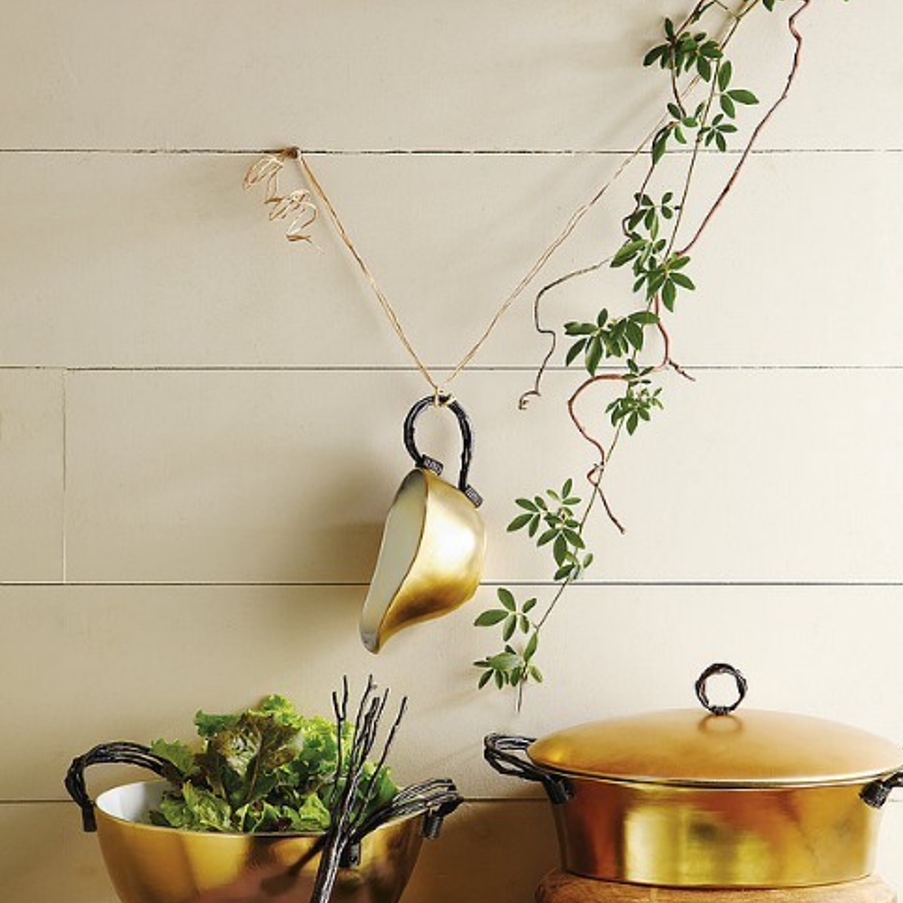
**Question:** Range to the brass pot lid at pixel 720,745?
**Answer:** 1.90 metres

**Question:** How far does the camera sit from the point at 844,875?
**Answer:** 1.92 metres

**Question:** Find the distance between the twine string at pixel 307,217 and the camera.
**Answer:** 2.12 metres

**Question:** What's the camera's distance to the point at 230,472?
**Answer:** 2.12 metres

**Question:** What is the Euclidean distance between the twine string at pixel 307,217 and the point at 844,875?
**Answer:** 0.80 metres

